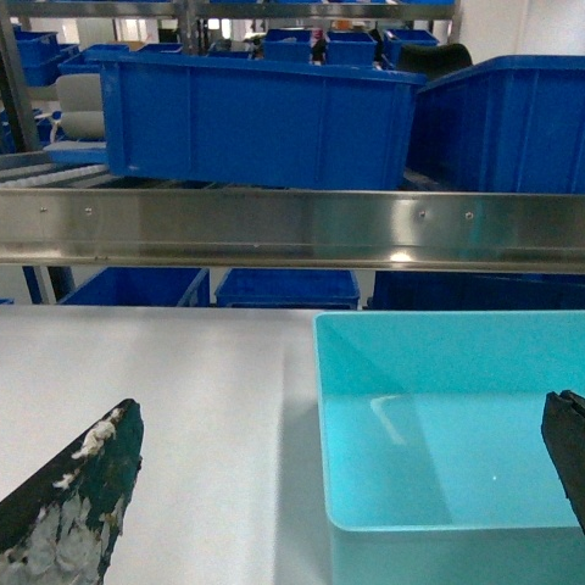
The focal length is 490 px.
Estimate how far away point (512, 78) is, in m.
0.555
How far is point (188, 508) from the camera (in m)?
0.396
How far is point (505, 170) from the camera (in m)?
0.592
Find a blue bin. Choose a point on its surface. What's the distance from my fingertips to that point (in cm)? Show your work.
Where the fingertips would meet: at (347, 415), depth ≈ 10.0 cm
Blue bin: at (511, 124), depth ≈ 57.2 cm
Ahead = object depth - fingertip depth = 57.2 - 10.0 = 47.2 cm
Right of the fingertips ≈ 23.2 cm
Down from the fingertips ≈ -23.2 cm
Total distance = √(ahead² + right² + down²) = √(47.2² + 23.2² + (-23.2)²) = 57.5 cm
